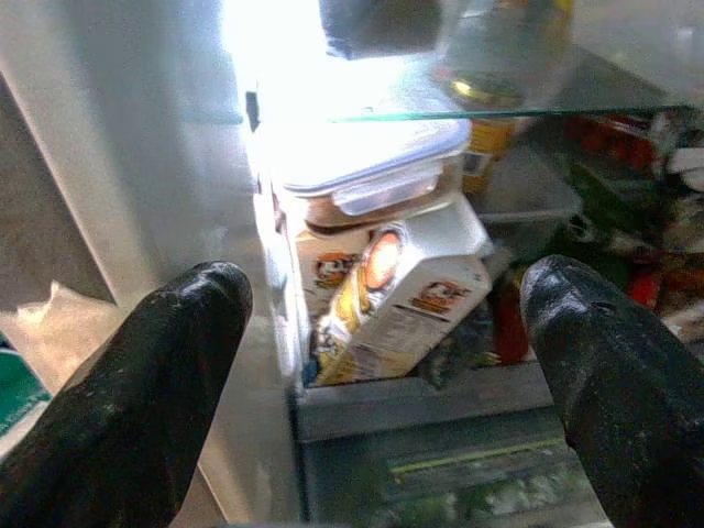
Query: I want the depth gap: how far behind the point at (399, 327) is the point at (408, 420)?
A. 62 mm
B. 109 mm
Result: B.
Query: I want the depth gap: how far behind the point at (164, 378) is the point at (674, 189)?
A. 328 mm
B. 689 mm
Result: A.
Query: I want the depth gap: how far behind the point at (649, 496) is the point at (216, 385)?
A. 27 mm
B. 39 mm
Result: A.
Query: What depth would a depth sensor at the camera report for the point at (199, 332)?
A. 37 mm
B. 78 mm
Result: B.
